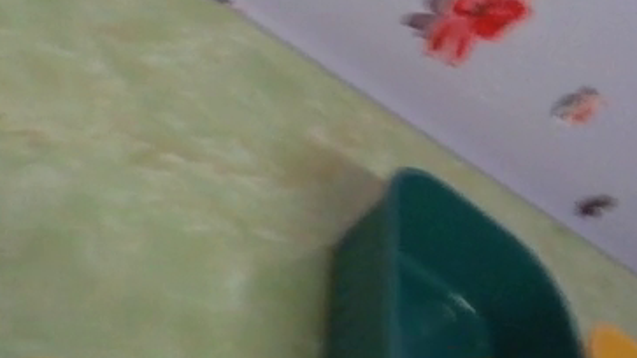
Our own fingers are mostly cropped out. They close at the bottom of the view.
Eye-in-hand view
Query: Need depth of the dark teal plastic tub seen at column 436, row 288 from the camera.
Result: 47.4 centimeters.
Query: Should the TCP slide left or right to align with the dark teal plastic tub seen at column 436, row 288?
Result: Right.
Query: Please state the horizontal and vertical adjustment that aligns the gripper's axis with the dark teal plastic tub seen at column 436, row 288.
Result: Right 12.0 centimeters and down 24.9 centimeters.
